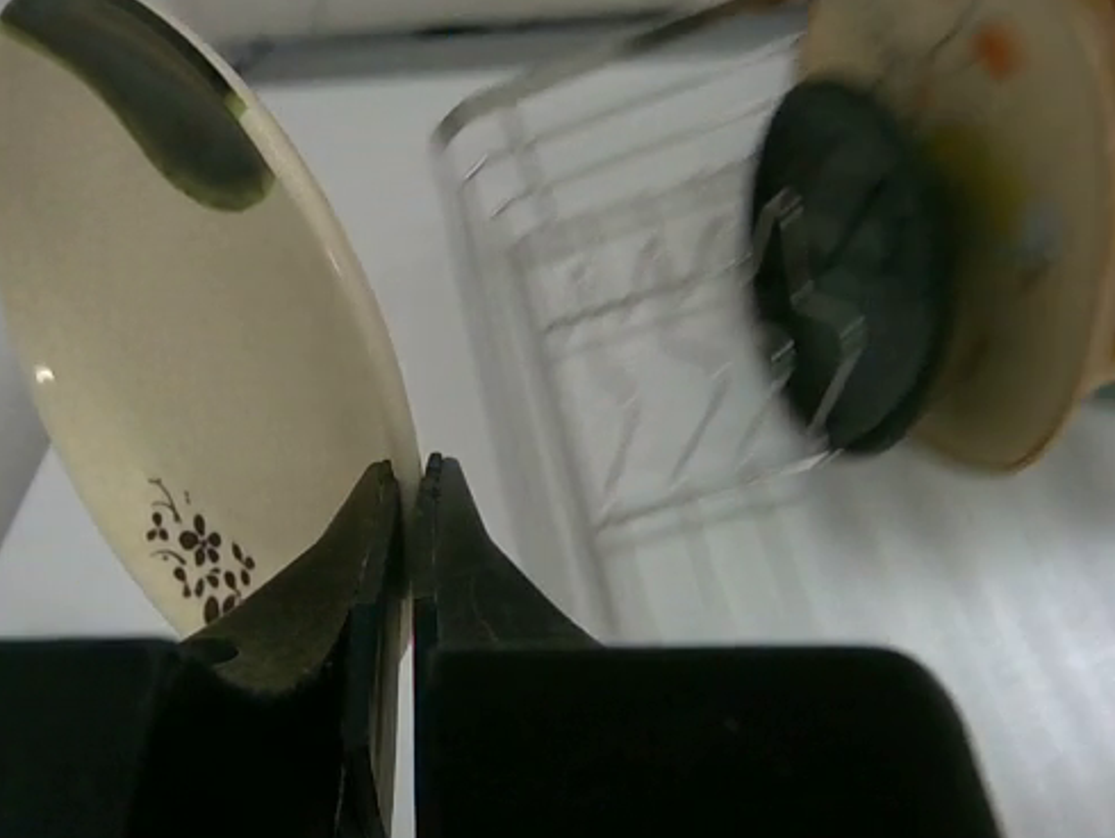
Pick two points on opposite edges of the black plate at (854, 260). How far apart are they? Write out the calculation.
True span ≈ 13.7 cm
Edges: (852, 85), (852, 454)
Apparent span = 454 - 85 = 369 px
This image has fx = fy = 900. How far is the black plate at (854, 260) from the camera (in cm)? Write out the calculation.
Depth = focal length · true span / apparent span = 900 · 13.7 / 369 = 33.4 cm
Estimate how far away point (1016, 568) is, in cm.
35.5
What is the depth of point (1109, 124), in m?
0.234
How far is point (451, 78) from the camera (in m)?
0.619
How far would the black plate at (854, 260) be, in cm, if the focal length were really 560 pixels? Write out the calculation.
Depth = focal length · true span / apparent span = 560 · 13.7 / 369 = 20.8 cm
